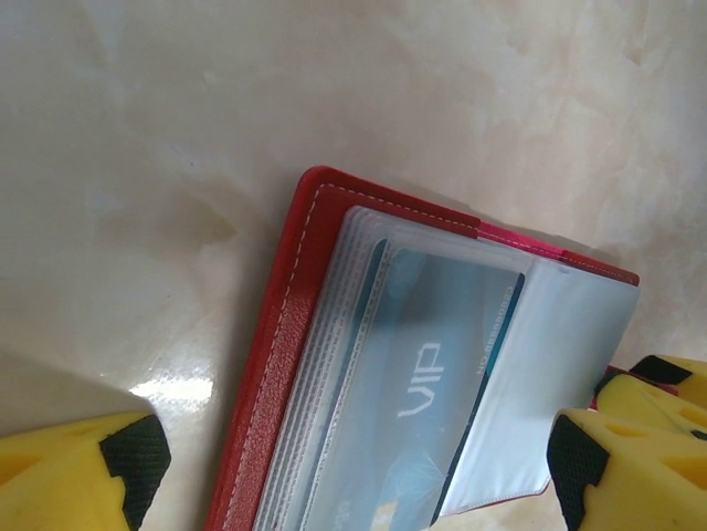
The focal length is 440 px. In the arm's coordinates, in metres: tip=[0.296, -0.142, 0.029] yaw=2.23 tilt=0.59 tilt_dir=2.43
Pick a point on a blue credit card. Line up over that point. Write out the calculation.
Blue credit card: at (442, 354)
Going straight down, the gripper lands at: (349, 428)
Offset right in the image ≈ 0.025 m
Offset up in the image ≈ 0.011 m
Image right, in the arm's axes = (cos(yaw), sin(yaw)) = (cos(2.23), sin(2.23)) = (-0.612, 0.790)
Image up, in the arm's axes = (-sin(yaw), cos(yaw)) = (-0.790, -0.612)
Move = offset right · image right + offset up · image up = 0.025 · (-0.612, 0.790) + 0.011 · (-0.790, -0.612) = (-0.024, 0.013) m
Goal = tip + move = (0.296, -0.142) + (-0.024, 0.013) = (0.272, -0.129) m
Length of the move = √((-0.024)² + 0.013²) = 0.027 m
Lined up before moving (within 0.02 m)? 0.027 ≥ 0.02, so no
